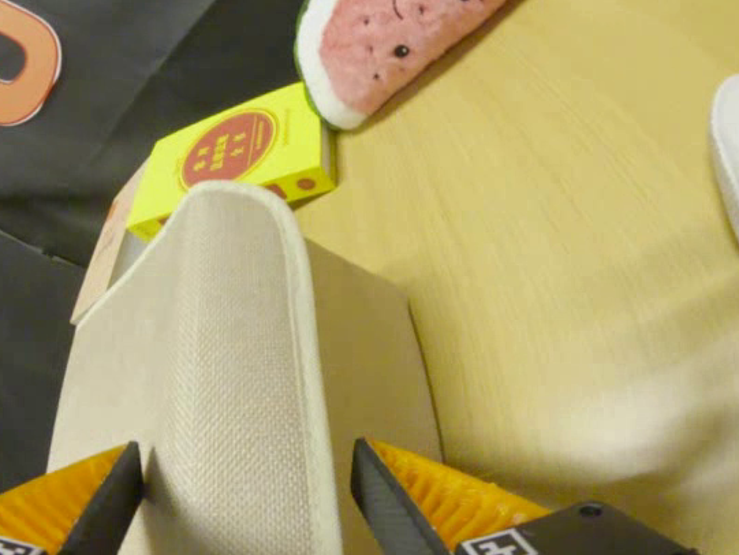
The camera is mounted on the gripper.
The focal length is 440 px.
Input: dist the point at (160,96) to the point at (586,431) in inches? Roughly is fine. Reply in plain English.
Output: The point at (586,431) lies at a distance from the point at (160,96) of about 31 inches.
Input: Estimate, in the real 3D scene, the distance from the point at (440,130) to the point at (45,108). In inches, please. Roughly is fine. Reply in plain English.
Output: The 3D distance between the point at (440,130) and the point at (45,108) comes to 28 inches.
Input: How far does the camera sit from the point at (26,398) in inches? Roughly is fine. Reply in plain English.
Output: The depth of the point at (26,398) is 27 inches.
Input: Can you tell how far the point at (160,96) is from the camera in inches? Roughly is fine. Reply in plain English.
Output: From the lens, the point at (160,96) is about 25 inches away.
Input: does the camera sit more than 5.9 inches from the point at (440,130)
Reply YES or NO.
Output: YES
